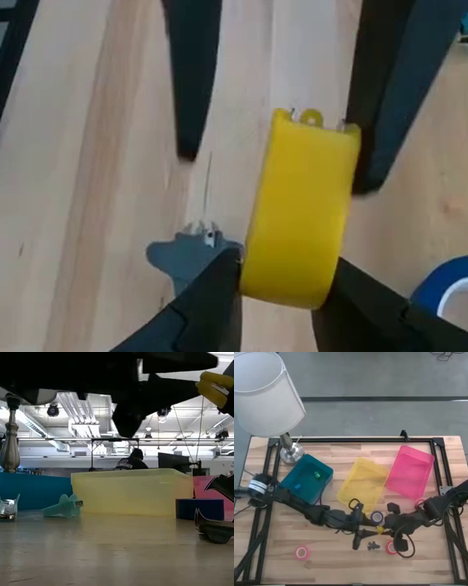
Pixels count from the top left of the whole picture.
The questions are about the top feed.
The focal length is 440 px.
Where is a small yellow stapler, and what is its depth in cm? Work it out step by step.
Position in the image: (300, 207)
Edges: (280, 304), (318, 126)
Span in pixels = √((318 - 280)² + (304 - 126)²) = 182 px
Actual span ≈ 3.5 cm
Depth = focal length · actual span / span in pixels = 440 · 3.5 / 182 = 8.5 cm
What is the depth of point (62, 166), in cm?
27.8
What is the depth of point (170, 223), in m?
0.252
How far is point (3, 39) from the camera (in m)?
0.335
